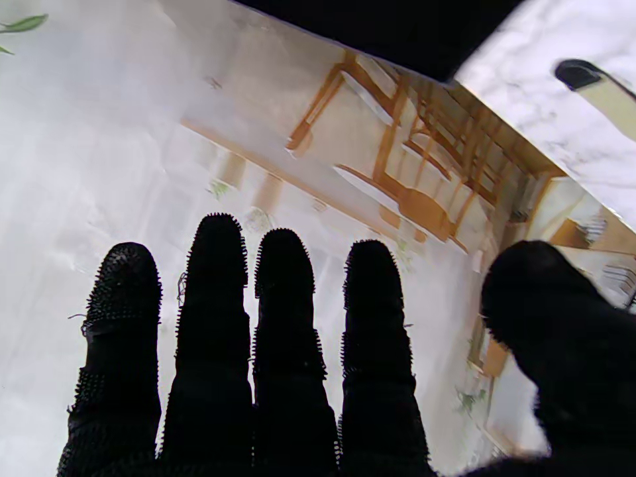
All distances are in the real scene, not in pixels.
Going straight from the point at (580,212) to the point at (61,341) covers 123 cm.
The range from the camera to the point at (439,250) is 74 cm.
The distance from the camera to the point at (147,197) comes out to 38 cm.
